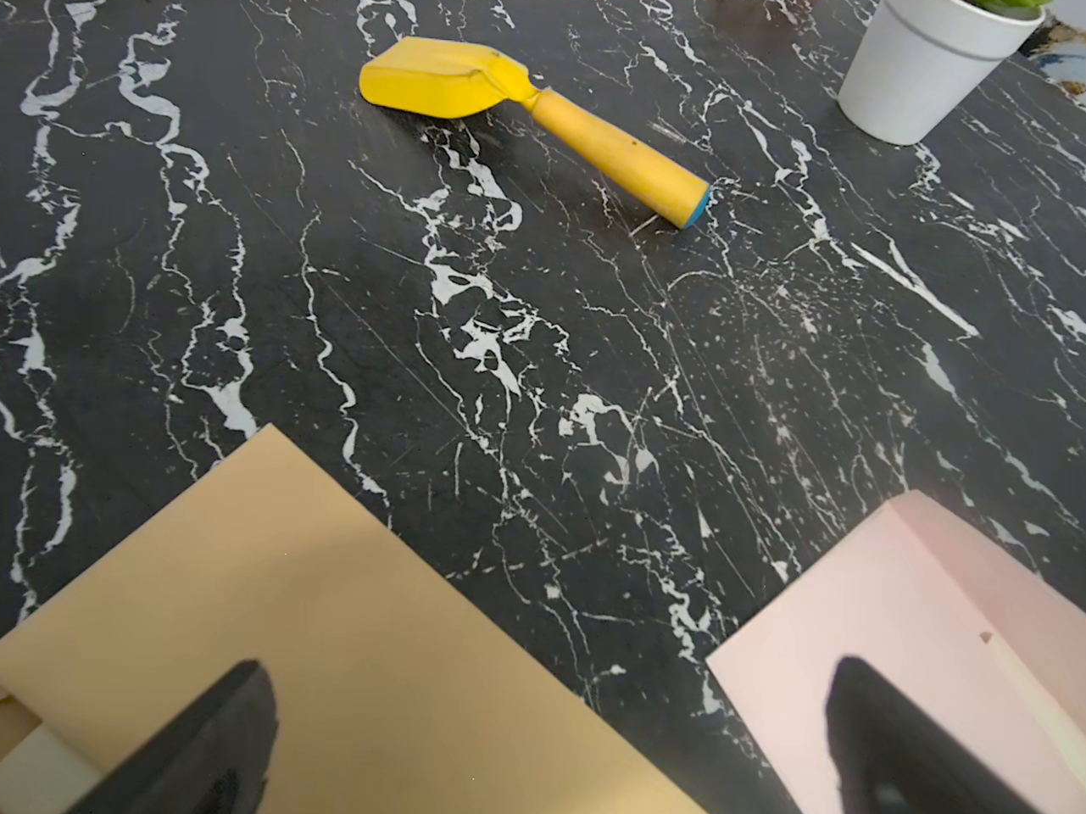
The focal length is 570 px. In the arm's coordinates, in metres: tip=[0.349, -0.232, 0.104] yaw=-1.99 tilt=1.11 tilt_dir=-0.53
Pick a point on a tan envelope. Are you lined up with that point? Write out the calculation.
Tan envelope: pixel (329, 622)
Where the gripper would land if lowered vertically: (483, 742)
Gap right in the image: about -0.050 m
Gap up in the image: about 0.029 m
Image right, in the arm's axes = (cos(yaw), sin(yaw)) = (cos(-1.99), sin(-1.99)) = (-0.407, -0.913)
Image up, in the arm's axes = (-sin(yaw), cos(yaw)) = (0.913, -0.407)
Move = gap right * image right + gap up * image up = -0.050 * (-0.407, -0.913) + 0.029 * (0.913, -0.407) = (0.047, 0.034) m
Goal = tip + move = (0.349, -0.232) + (0.047, 0.034) = (0.396, -0.198) m
Distance to move = sqrt(0.047^2 + 0.034^2) = 0.058 m
Lined up (within 0.02 m)? 0.058 >= 0.02, so no
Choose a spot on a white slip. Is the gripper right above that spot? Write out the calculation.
White slip: pixel (37, 778)
Where the gripper would land if lowered vertically: (483, 742)
Gap right in the image: about -0.113 m
Gap up in the image: about -0.010 m
Image right, in the arm's axes = (cos(yaw), sin(yaw)) = (cos(-1.99), sin(-1.99)) = (-0.407, -0.913)
Image up, in the arm's axes = (-sin(yaw), cos(yaw)) = (0.913, -0.407)
Move = gap right * image right + gap up * image up = -0.113 * (-0.407, -0.913) + (-0.010) * (0.913, -0.407) = (0.037, 0.107) m
Goal = tip + move = (0.349, -0.232) + (0.037, 0.107) = (0.386, -0.125) m
Distance to move = sqrt(0.037^2 + 0.107^2) = 0.113 m
Lined up (within 0.02 m)? 0.113 >= 0.02, so no
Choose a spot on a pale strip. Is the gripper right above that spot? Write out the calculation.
Pale strip: pixel (1060, 734)
Where the gripper would land if lowered vertically: (483, 742)
Gap right in the image: about 0.205 m
Gap up in the image: about 0.006 m
Image right, in the arm's axes = (cos(yaw), sin(yaw)) = (cos(-1.99), sin(-1.99)) = (-0.407, -0.913)
Image up, in the arm's axes = (-sin(yaw), cos(yaw)) = (0.913, -0.407)
Move = gap right * image right + gap up * image up = 0.205 * (-0.407, -0.913) + 0.006 * (0.913, -0.407) = (-0.078, -0.190) m
Goal = tip + move = (0.349, -0.232) + (-0.078, -0.190) = (0.271, -0.422) m
Distance to move = sqrt((-0.078)^2 + (-0.190)^2) = 0.205 m
Lined up (within 0.02 m)? 0.205 >= 0.02, so no
